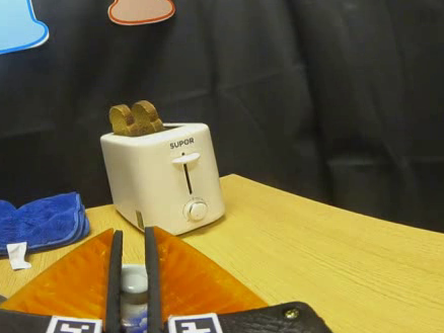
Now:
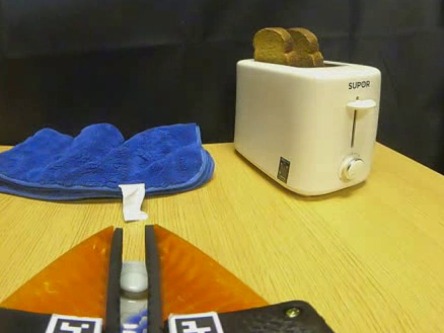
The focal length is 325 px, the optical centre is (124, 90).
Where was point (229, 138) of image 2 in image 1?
[110, 200]
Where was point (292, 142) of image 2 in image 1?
[137, 197]
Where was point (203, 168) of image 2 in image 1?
[76, 226]
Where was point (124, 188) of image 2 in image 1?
[9, 246]
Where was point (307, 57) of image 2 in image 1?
[149, 125]
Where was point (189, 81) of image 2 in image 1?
[65, 156]
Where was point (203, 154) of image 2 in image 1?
[76, 215]
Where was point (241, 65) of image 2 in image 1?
[103, 139]
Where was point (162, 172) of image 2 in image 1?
[43, 232]
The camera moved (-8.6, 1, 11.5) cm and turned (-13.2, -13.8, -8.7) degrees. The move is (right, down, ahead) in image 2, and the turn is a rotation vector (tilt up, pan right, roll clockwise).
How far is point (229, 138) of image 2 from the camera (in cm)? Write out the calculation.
Match in image 1: (110, 200)
Lens distortion: too large to triangulate
Depth ≈ 59.6 cm
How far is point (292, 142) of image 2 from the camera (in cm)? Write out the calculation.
Match in image 1: (137, 197)
Lens distortion: too large to triangulate
Depth ≈ 33.8 cm
